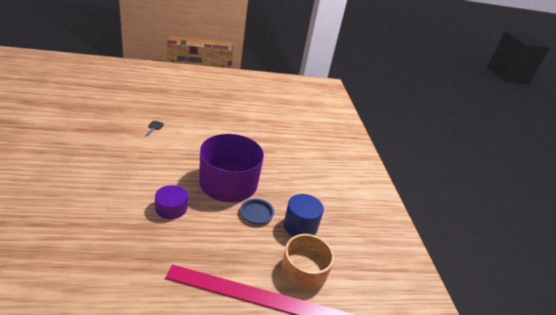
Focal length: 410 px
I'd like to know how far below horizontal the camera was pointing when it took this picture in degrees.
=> ~36°
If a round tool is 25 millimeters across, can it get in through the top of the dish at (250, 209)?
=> Yes
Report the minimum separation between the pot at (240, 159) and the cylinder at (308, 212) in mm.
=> ~70 millimeters
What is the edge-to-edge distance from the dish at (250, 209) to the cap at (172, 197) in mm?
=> ~83 millimeters
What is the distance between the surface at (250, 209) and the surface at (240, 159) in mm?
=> ~114 millimeters
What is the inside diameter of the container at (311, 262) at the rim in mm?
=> ~63 millimeters
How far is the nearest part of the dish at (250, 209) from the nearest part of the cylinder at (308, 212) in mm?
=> ~18 millimeters
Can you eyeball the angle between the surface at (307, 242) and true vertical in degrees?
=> ~1°
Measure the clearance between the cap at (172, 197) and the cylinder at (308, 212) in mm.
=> ~154 millimeters
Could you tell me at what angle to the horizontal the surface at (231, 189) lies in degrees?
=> ~88°
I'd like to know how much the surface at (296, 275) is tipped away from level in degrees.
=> ~89°
